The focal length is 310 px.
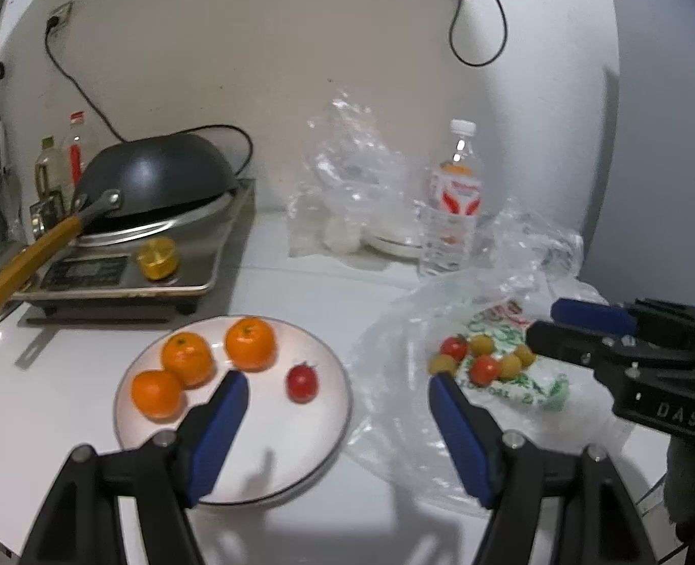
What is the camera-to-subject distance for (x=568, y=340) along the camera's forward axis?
12.2 cm

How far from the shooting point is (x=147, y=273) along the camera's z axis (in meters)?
0.243

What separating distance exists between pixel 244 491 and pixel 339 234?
37.0 centimetres

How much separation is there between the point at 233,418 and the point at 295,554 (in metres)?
0.114

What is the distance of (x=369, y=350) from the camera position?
0.862 ft

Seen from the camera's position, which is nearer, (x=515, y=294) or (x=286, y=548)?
(x=286, y=548)

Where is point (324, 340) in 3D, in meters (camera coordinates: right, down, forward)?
(-0.023, 0.057, 0.304)

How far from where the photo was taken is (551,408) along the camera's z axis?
0.231 meters

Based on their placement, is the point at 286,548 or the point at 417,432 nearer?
the point at 286,548

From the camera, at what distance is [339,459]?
190 millimetres

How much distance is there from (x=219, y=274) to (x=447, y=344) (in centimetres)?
30.2

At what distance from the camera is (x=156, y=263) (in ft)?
0.784

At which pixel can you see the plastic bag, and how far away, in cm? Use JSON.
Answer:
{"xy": [389, 426], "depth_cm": 21.1}

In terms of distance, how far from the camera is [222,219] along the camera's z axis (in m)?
0.363

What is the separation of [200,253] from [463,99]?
644mm

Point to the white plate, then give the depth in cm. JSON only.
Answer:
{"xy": [323, 457], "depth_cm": 16.0}

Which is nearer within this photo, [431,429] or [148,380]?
[148,380]

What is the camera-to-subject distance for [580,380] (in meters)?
0.248

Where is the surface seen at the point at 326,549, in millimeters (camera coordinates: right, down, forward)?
(-10, 154, 130)
